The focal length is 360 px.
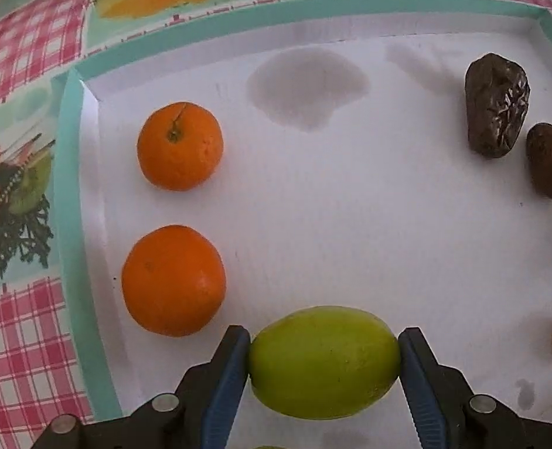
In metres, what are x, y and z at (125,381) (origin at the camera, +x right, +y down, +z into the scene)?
(-0.062, 0.062, 0.126)

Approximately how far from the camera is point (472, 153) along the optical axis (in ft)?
0.517

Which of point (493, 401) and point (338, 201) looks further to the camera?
point (338, 201)

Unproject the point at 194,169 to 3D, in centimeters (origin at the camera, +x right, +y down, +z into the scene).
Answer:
(-3.1, -2.1, 13.4)

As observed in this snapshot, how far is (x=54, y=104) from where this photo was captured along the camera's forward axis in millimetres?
171

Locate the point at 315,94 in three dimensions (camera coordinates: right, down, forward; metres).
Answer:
(0.018, -0.063, 0.166)

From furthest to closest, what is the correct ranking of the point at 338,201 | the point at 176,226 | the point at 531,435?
the point at 338,201 > the point at 176,226 > the point at 531,435

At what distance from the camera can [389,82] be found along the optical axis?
0.553 ft

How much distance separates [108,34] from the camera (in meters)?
0.180

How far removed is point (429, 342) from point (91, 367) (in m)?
0.134

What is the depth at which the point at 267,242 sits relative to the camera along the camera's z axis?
0.146 meters

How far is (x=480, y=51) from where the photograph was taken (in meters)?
0.177

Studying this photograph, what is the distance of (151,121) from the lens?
0.438 feet

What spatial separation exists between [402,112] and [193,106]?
3.90 inches

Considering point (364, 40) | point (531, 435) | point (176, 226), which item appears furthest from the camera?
point (364, 40)

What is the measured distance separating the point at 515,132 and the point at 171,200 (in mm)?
166

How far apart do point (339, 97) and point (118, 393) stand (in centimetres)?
16.3

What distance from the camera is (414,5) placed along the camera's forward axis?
0.528 feet

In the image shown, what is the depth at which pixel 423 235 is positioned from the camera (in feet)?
0.481

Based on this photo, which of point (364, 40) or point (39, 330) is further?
point (364, 40)

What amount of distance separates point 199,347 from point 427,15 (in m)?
0.207

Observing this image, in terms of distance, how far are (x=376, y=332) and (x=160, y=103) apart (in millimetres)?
143

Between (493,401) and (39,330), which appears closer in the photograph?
(493,401)
